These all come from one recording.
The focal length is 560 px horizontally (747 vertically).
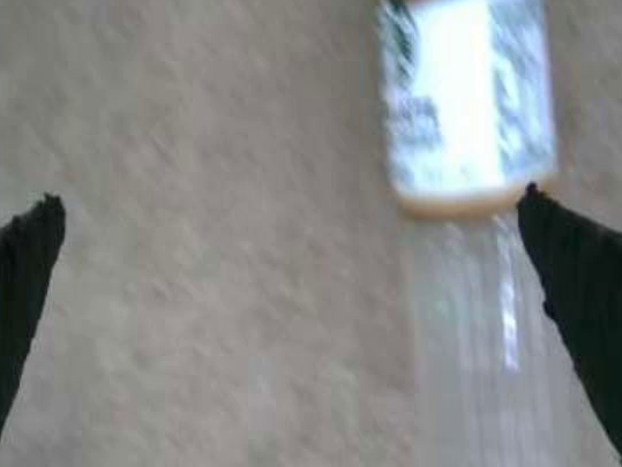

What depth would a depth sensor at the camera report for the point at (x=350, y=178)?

23.3 cm

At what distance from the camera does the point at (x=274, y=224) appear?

24.3 cm

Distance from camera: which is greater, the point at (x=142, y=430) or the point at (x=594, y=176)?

the point at (x=142, y=430)

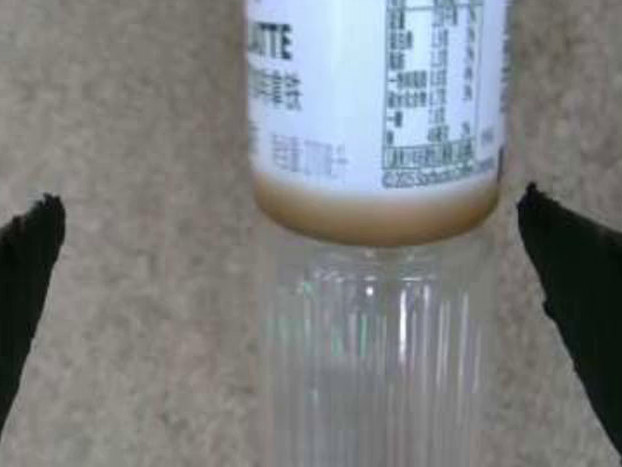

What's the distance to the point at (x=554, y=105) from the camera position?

14.5 cm

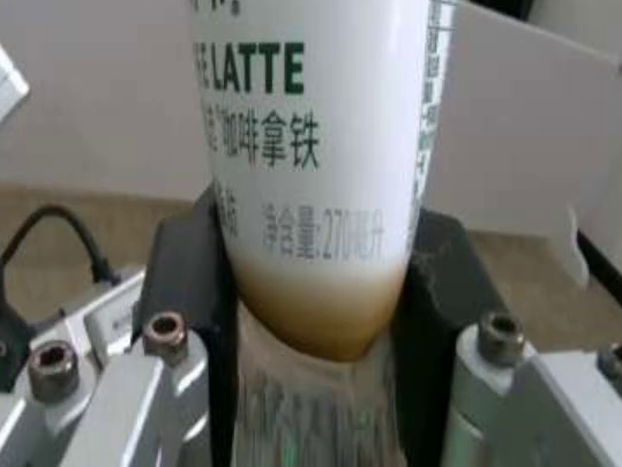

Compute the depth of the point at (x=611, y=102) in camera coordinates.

144.5 cm

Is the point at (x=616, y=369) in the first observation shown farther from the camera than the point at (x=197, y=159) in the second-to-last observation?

no

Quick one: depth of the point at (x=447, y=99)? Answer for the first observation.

17.6 cm

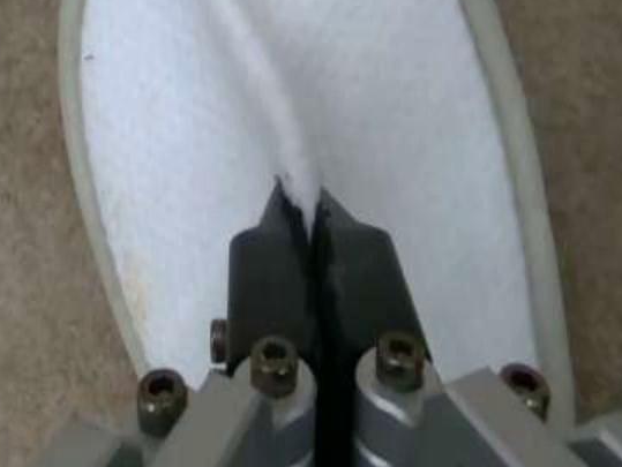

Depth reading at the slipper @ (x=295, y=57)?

14.5 cm

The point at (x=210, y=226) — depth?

15.3 cm

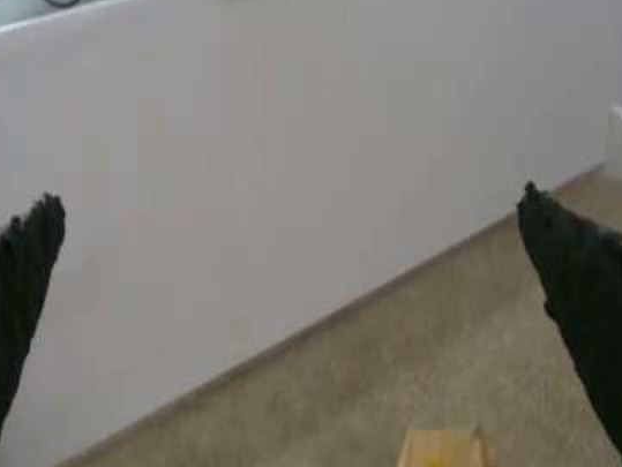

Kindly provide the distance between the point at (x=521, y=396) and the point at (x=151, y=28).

55.3 cm

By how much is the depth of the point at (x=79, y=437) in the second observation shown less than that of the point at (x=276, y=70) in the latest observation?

52.0 cm

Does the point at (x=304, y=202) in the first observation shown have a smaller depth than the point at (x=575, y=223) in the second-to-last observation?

no

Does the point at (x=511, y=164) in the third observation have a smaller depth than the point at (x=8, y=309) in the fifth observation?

no

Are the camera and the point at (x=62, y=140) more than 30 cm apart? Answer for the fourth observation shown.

no

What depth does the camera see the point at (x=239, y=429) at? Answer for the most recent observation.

70.9 cm

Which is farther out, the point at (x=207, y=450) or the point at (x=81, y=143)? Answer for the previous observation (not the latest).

the point at (x=81, y=143)

